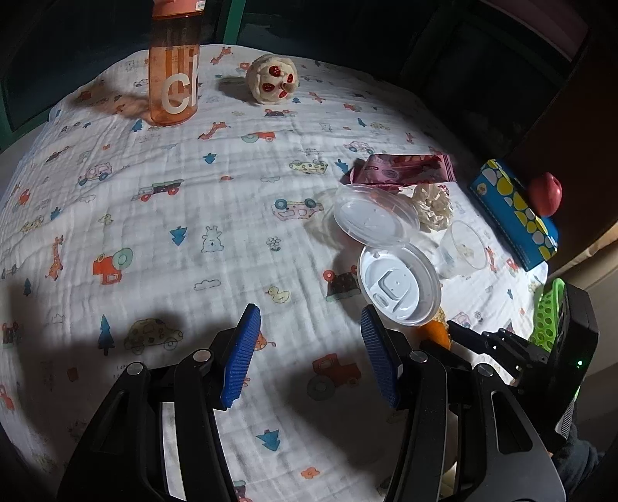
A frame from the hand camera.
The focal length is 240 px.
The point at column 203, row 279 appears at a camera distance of 0.17 m.
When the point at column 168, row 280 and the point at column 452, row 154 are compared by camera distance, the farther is the point at column 452, row 154.
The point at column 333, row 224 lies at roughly 0.24 m from the camera.
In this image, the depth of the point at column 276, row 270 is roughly 0.20 m.
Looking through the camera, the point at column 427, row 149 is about 0.42 m away.
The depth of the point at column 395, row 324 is 0.20 m.
